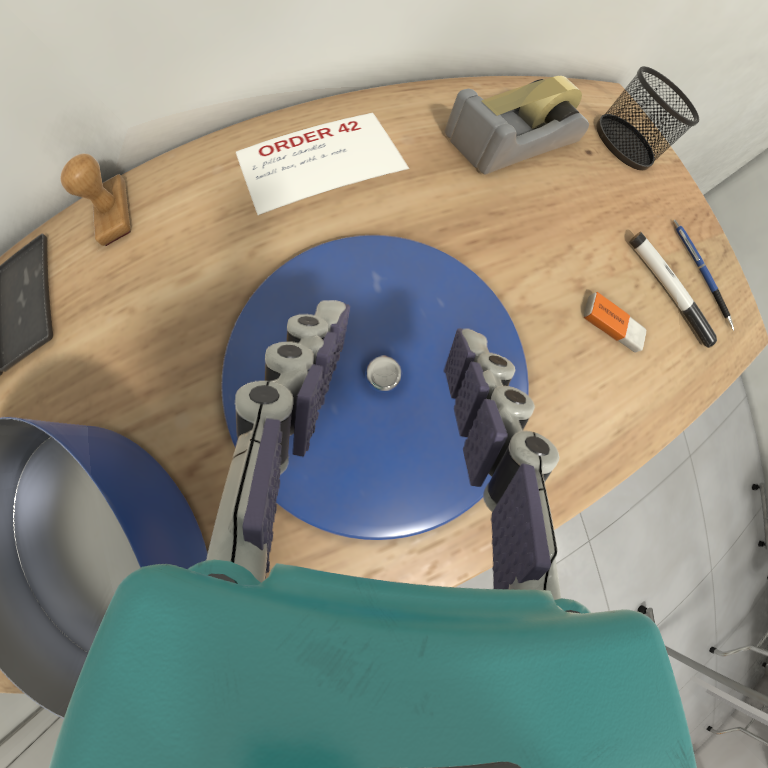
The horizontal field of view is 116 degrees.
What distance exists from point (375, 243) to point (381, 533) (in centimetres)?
18.7

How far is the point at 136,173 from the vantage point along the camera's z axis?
250 mm

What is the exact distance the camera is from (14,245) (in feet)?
0.745

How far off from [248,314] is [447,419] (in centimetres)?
14.1

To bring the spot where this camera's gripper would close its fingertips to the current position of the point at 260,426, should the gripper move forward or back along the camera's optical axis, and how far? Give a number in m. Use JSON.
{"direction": "back", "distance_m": 0.065}

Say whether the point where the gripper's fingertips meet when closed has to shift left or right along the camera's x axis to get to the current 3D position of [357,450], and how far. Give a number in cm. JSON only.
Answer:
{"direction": "left", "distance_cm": 2.1}

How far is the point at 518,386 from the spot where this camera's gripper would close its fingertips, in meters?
0.123

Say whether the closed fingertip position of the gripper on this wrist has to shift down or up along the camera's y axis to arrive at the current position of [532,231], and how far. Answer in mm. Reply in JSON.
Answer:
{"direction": "up", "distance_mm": 116}

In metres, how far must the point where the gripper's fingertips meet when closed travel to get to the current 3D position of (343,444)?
0.090

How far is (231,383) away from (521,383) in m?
0.186

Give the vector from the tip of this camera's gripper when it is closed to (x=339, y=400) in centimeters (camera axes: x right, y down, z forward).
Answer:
(-3.2, 2.0, 7.5)

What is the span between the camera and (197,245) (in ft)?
0.810

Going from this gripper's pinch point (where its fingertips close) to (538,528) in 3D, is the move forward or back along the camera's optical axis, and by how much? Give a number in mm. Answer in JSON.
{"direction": "back", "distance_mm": 75}

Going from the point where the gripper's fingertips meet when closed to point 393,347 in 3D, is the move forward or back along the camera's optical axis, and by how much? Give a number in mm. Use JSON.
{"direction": "forward", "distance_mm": 83}

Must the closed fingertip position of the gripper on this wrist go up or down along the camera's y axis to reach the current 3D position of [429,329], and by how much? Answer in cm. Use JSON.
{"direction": "up", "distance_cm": 2.4}

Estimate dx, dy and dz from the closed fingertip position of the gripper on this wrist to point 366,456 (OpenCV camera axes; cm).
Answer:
(-1.6, 5.3, 7.2)

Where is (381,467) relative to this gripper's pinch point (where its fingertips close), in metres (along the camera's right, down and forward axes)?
(-0.007, 0.060, 0.072)

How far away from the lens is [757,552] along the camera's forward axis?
1147 millimetres

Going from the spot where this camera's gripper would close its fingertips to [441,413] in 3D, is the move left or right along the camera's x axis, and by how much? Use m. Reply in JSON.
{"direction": "right", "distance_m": 0.029}

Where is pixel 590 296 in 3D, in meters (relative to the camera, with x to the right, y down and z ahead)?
(0.168, -0.071, 0.271)
